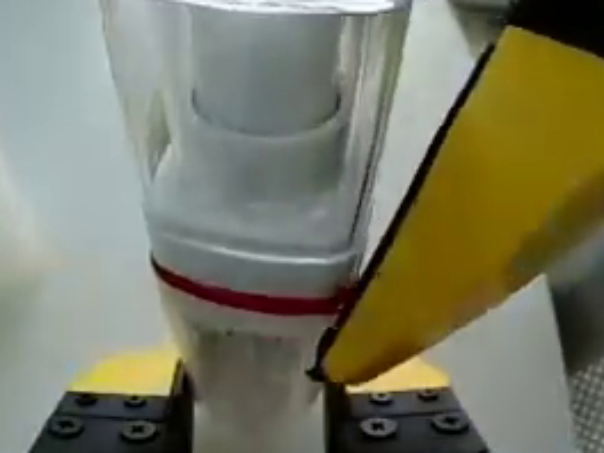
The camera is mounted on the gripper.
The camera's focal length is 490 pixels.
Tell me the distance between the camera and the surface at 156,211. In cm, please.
6.2

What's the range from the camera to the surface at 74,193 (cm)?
17.0

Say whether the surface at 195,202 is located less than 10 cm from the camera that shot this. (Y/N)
Y.

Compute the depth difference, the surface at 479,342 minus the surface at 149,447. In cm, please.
7.0

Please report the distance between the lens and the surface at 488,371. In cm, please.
13.9

